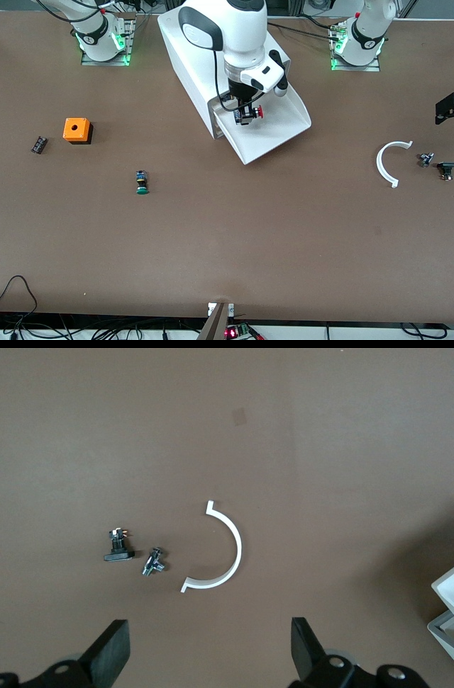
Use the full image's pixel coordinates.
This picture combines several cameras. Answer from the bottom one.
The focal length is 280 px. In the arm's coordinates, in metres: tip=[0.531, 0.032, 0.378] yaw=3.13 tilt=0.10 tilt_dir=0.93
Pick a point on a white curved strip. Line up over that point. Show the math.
White curved strip: at (237, 550)
Spot straight below the gripper: (234, 520)
Gap right in the image ~ 0.006 m
Gap up in the image ~ -0.061 m
Image right, in the arm's axes = (cos(yaw), sin(yaw)) = (cos(3.13), sin(3.13)) = (-1.000, 0.012)
Image up, in the arm's axes = (-sin(yaw), cos(yaw)) = (-0.012, -1.000)
Move = gap right * image right + gap up * image up = 0.006 * (-1.000, 0.012) + (-0.061) * (-0.012, -1.000) = (-0.005, 0.061) m
New position = tip + move = (0.531, 0.032) + (-0.005, 0.061) = (0.526, 0.093) m
Length of the move = sqrt((-0.005)**2 + 0.061**2) = 0.061 m
Lined up before moving (within 0.02 m)? 0.061 >= 0.02, so no
